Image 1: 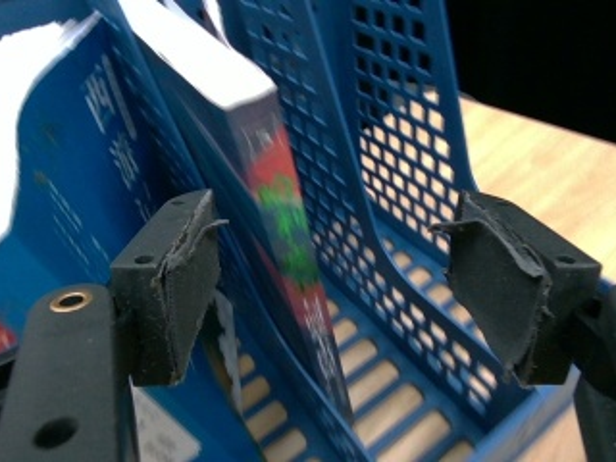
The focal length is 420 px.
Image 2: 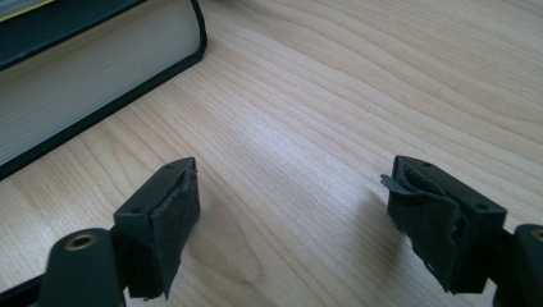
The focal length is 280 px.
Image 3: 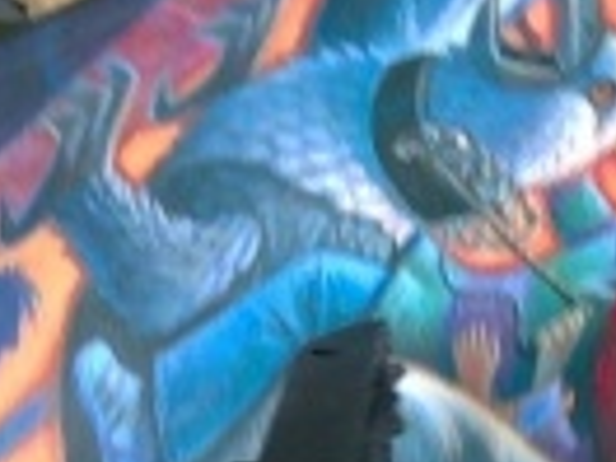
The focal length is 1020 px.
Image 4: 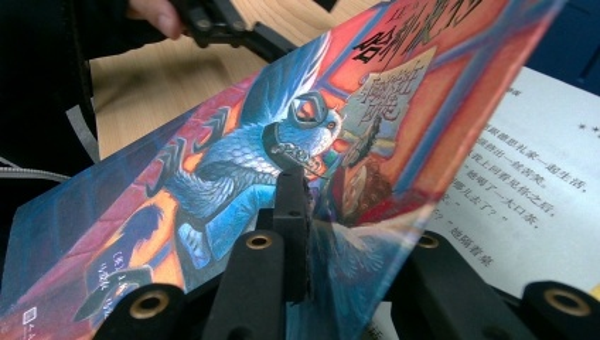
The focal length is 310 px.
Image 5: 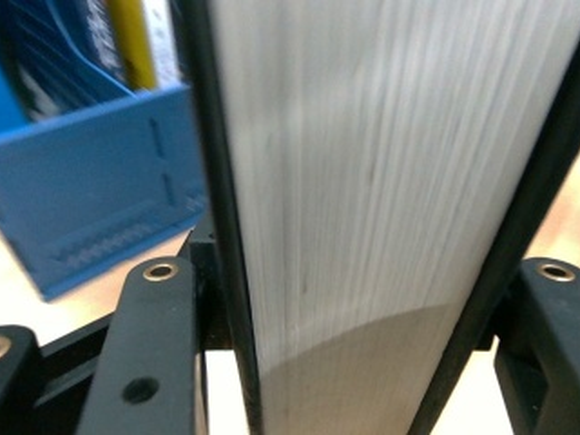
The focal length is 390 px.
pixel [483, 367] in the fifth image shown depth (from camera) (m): 0.194
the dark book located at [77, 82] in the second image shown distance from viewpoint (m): 0.110
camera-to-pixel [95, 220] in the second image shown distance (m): 0.102
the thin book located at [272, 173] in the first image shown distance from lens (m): 0.129
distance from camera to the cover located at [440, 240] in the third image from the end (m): 0.123
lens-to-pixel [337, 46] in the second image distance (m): 0.149
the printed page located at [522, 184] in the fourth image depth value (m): 0.172
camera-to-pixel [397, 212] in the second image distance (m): 0.086
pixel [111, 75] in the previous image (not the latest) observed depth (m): 0.361
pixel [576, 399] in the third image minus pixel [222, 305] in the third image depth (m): -0.058
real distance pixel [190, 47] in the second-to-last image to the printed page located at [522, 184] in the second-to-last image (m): 0.350
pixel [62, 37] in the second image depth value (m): 0.094
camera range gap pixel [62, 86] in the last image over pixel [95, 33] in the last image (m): 0.089
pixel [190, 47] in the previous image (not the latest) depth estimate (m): 0.360
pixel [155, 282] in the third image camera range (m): 0.155
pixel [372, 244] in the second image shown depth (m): 0.098
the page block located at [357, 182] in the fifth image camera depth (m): 0.053
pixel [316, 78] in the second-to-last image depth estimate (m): 0.162
